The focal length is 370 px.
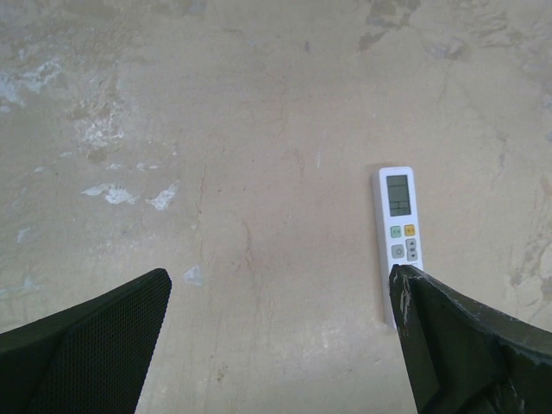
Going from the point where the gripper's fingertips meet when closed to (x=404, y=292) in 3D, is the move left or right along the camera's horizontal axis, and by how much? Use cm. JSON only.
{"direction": "right", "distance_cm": 4.3}

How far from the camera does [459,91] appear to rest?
37.4 cm

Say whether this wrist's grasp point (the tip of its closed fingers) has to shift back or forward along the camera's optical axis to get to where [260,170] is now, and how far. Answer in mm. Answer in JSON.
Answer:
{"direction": "forward", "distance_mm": 186}

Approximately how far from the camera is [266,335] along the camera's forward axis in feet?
1.069

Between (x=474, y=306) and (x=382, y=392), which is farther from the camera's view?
(x=382, y=392)

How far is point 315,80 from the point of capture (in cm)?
34.9

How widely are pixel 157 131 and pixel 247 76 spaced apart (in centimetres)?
9.4

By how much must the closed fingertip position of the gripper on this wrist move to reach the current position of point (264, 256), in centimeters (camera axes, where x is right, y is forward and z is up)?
(-1.3, 18.2, -1.8)

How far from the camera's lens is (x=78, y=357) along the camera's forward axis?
0.281 feet

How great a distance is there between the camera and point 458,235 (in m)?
0.363

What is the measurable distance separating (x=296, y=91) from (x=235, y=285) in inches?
7.24

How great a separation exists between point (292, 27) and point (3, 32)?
0.237 meters

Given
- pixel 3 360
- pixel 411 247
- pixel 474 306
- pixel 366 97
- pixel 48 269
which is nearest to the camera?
pixel 3 360

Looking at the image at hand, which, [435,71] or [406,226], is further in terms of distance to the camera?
[435,71]

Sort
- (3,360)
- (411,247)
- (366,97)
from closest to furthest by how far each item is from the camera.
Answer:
(3,360)
(411,247)
(366,97)

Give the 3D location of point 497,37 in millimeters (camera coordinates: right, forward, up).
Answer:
(242, 387, 186)

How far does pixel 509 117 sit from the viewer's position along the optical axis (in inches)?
15.07

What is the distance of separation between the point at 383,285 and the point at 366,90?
190mm

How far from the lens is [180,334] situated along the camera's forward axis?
315 mm

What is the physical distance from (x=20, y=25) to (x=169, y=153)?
0.152 metres

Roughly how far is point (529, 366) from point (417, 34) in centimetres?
38.7

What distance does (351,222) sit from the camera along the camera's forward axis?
0.346m

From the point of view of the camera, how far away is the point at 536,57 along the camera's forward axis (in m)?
0.394

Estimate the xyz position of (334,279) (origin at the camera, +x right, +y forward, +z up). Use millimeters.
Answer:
(54, 339, -67)

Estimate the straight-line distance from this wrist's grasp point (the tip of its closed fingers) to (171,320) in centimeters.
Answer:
20.1

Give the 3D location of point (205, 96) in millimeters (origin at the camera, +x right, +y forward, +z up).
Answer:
(-61, 331, 97)

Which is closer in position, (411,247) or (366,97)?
(411,247)
